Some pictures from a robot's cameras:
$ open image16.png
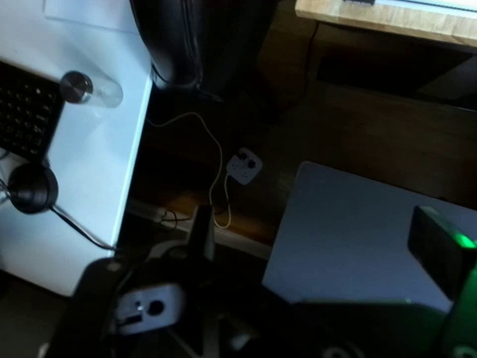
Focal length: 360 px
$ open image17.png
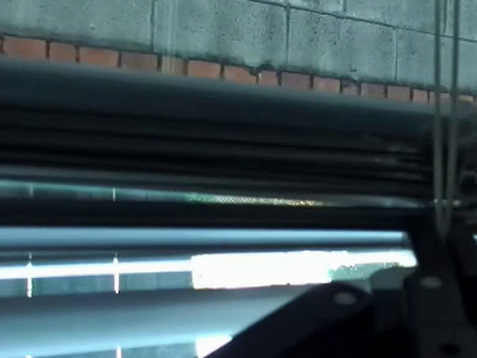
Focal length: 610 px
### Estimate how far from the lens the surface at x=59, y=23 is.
1598 mm.

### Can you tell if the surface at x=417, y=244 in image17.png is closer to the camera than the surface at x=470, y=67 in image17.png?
Yes.

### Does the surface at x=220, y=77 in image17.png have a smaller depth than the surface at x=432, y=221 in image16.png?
No.

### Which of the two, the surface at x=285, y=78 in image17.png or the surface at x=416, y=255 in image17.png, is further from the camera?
The surface at x=285, y=78 in image17.png.

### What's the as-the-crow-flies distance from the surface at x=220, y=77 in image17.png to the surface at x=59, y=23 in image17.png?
429 mm.

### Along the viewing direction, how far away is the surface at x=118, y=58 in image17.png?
1645 mm.

